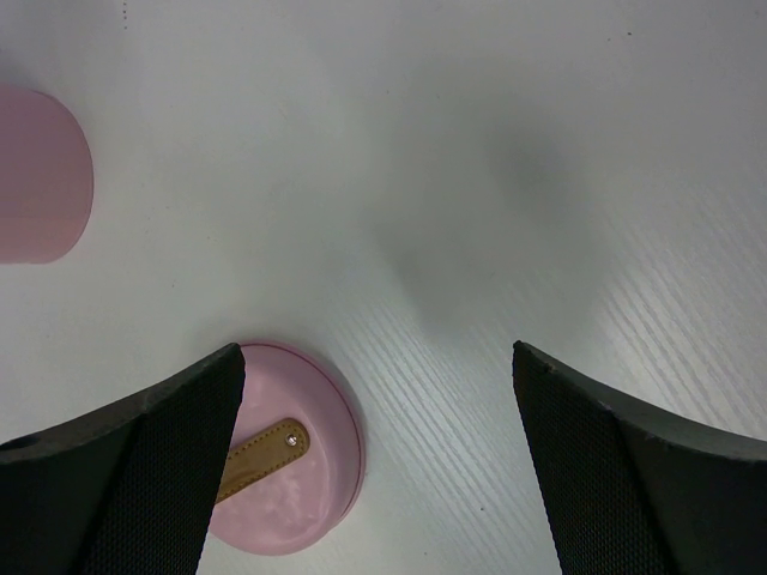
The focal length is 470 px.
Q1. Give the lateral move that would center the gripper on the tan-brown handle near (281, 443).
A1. It comes to 45 millimetres to the left.

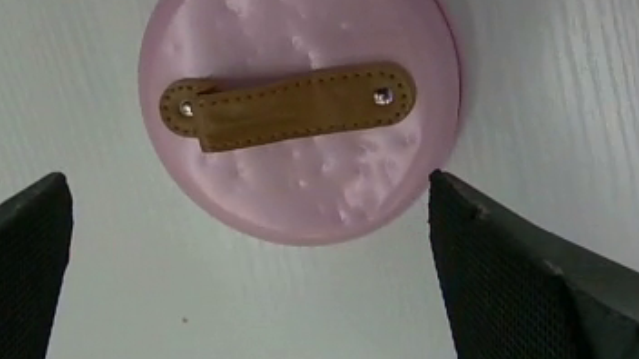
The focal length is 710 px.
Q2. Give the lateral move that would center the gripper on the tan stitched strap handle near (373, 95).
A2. It comes to 38 millimetres to the right.

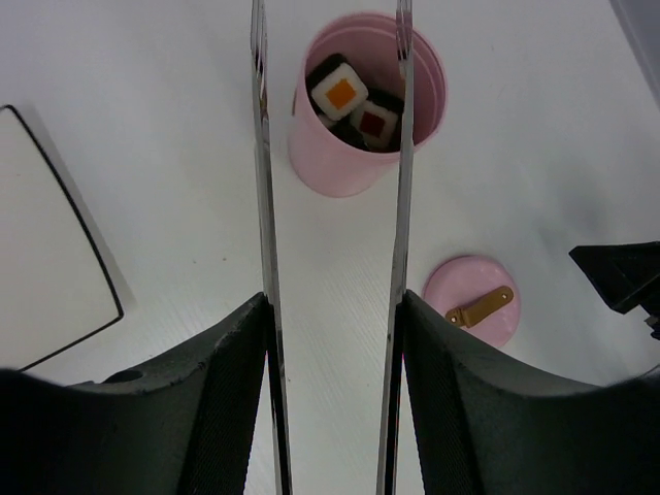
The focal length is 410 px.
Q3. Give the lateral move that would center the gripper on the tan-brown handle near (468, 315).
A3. It comes to 137 millimetres to the right.

